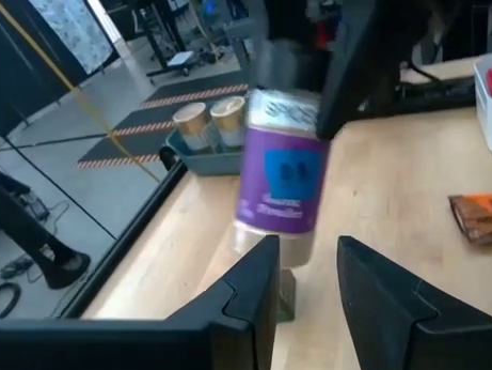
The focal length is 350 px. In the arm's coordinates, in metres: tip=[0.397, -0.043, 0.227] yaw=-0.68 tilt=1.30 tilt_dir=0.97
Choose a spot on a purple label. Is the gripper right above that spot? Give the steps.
Purple label: pixel (285, 158)
Going straight down, the gripper lands: below the image
Error right in the image ~ -0.007 m
Error up in the image ~ 0.068 m
Image right, in the arm's axes = (cos(yaw), sin(yaw)) = (cos(-0.68), sin(-0.68)) = (0.778, -0.629)
Image up, in the arm's axes = (-sin(yaw), cos(yaw)) = (0.629, 0.778)
Move = error right * image right + error up * image up = -0.007 * (0.778, -0.629) + 0.068 * (0.629, 0.778) = (0.037, 0.057) m
Target = tip + move = (0.397, -0.043) + (0.037, 0.057) = (0.434, 0.014) m
Distance to move = sqrt(0.037**2 + 0.057**2) = 0.068 m
Lined up (within 0.02 m)? 0.068 >= 0.02, so no
